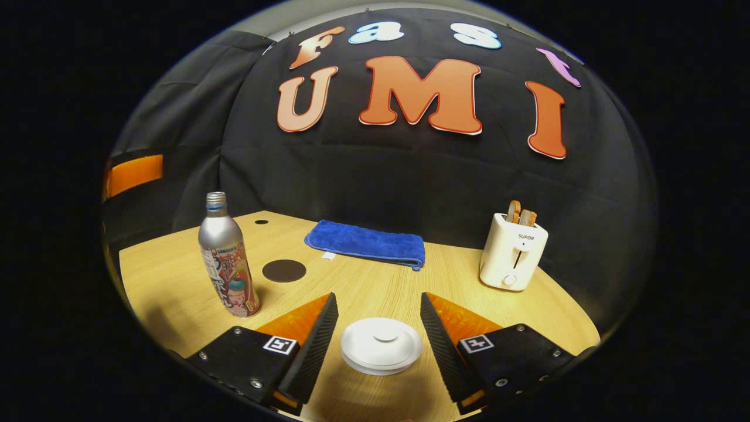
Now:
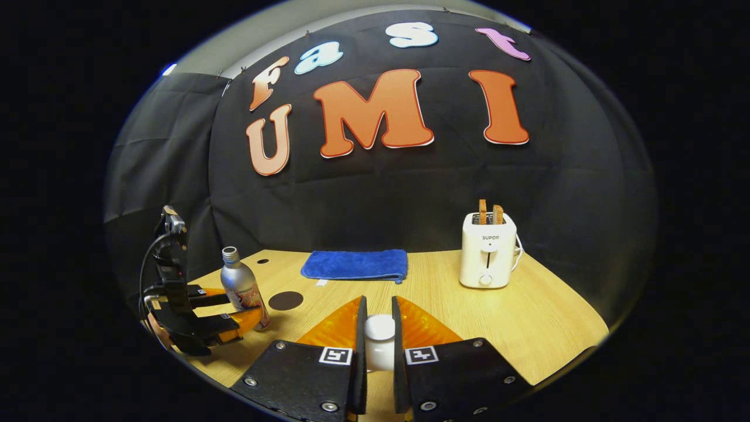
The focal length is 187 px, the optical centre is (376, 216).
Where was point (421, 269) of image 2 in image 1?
[438, 261]
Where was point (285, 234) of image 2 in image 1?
[293, 198]
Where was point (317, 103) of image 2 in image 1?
[368, 70]
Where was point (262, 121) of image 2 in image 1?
[301, 79]
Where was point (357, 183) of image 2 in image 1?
[390, 156]
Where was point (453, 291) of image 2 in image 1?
[472, 287]
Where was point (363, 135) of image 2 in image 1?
[410, 110]
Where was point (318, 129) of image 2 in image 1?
[362, 95]
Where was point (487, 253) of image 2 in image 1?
[519, 252]
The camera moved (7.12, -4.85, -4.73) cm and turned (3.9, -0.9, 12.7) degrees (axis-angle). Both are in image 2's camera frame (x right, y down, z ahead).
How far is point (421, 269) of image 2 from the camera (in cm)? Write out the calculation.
In image 1: (438, 261)
Lens distortion: too large to triangulate
Estimated depth ≈ 49.9 cm
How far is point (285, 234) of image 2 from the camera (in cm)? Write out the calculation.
In image 1: (293, 198)
Lens distortion: too large to triangulate
Estimated depth ≈ 73.5 cm
